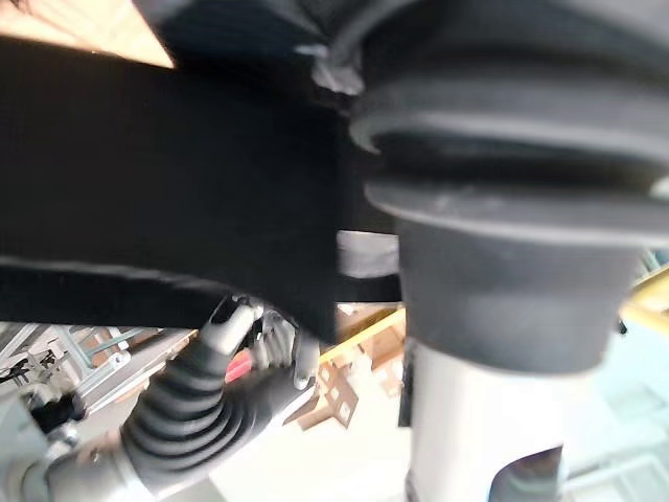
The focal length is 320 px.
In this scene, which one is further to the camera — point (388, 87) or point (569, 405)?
point (569, 405)

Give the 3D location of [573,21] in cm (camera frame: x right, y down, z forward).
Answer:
(4.9, -5.2, 6.7)

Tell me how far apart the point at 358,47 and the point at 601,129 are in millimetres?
73

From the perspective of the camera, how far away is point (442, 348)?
0.12m

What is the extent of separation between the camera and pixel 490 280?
0.09 metres

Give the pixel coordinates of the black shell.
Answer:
(157, 187)

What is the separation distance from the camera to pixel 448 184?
0.08m

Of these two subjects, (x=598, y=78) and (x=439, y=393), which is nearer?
(x=598, y=78)

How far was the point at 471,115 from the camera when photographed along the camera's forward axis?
75mm

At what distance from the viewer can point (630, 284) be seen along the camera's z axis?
0.323 feet

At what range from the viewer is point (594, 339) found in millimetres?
102

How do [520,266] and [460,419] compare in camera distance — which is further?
[460,419]

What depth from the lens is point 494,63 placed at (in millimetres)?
70

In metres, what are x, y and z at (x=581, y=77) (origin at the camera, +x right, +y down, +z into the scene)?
(0.051, -0.040, 0.068)

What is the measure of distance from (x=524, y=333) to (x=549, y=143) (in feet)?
0.19

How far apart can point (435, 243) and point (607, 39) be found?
5.8 centimetres

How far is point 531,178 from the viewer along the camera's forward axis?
0.245ft

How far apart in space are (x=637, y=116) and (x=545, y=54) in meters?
0.03
